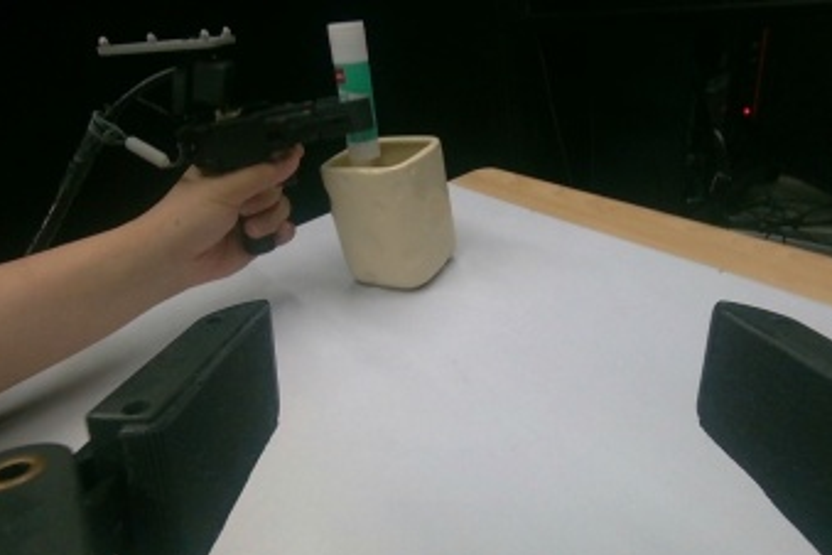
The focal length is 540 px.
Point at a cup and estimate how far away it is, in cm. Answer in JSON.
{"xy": [389, 190], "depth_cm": 39.9}
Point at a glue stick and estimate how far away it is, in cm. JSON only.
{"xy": [347, 42], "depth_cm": 37.3}
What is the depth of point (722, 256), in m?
0.448
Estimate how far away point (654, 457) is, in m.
0.270
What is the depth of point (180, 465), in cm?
6.7
